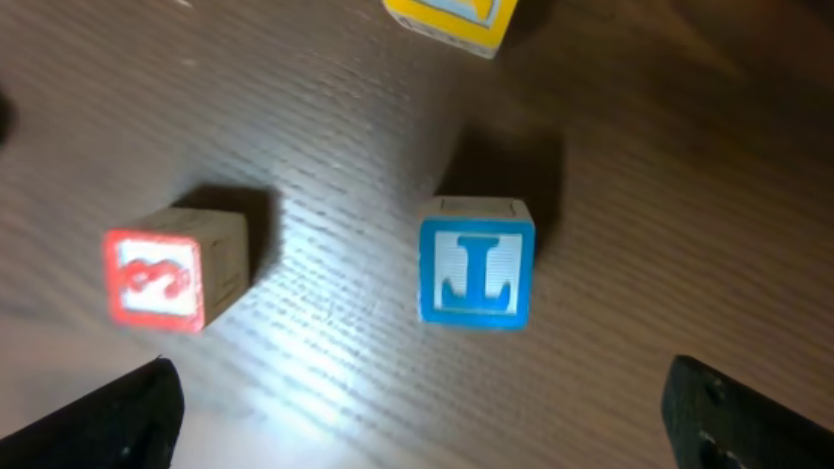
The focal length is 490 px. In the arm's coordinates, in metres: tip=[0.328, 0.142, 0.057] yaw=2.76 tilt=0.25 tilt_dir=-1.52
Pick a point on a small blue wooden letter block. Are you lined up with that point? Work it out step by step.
Small blue wooden letter block: pixel (476, 271)
Where the gripper would land: (428, 321)
Error right in the picture: about 0.013 m
Error up in the picture: about 0.015 m
Picture right, in the arm's axes = (cos(yaw), sin(yaw)) = (cos(2.76), sin(2.76)) = (-0.928, 0.372)
Picture up, in the arm's axes = (-sin(yaw), cos(yaw)) = (-0.372, -0.928)
Move = error right * picture right + error up * picture up = 0.013 * (-0.928, 0.372) + 0.015 * (-0.372, -0.928) = (-0.018, -0.009) m
Target = tip + move = (0.328, 0.142) + (-0.018, -0.009) = (0.310, 0.133) m
Distance to move = sqrt((-0.018)^2 + (-0.009)^2) = 0.02012 m
Lined up (within 0.02 m)? 0.02012 >= 0.02, so no
